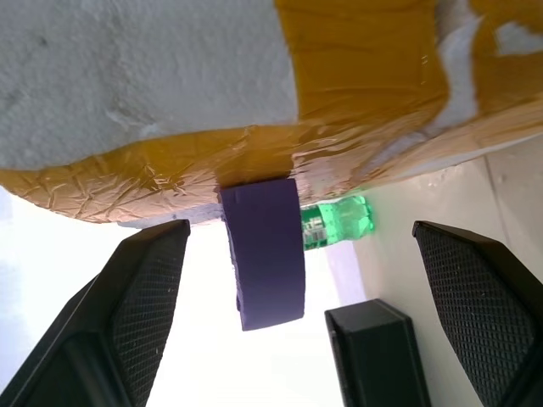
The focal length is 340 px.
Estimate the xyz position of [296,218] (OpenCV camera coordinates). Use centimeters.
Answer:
(0.7, 0.4, 9.0)

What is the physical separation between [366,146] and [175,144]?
0.043 m

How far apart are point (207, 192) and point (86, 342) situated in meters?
0.048

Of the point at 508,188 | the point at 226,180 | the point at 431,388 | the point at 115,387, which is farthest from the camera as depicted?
the point at 431,388

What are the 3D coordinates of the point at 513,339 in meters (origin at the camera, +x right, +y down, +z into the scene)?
(0.046, 0.026, 0.063)

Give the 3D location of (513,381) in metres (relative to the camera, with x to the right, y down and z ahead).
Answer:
(0.046, 0.034, 0.063)

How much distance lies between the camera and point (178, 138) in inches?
2.50

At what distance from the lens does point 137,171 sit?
0.072 metres

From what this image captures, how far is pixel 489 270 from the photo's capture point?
0.228 feet

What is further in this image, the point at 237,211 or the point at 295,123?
the point at 237,211

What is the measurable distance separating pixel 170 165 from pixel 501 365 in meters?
0.079

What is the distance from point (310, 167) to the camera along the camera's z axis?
0.087 m

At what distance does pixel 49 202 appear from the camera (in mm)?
77

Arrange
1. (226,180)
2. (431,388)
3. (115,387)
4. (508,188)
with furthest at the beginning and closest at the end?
(431,388) → (508,188) → (226,180) → (115,387)

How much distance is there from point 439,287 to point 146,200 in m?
0.081

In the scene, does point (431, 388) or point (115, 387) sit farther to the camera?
point (431, 388)

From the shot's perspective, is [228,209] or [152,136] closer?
[152,136]

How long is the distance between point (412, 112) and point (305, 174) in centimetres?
3.4

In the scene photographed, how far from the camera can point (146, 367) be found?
0.069 m

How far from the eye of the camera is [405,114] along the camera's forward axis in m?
0.068

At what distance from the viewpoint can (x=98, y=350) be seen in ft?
0.185

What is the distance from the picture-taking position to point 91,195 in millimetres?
78

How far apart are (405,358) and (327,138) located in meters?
0.389
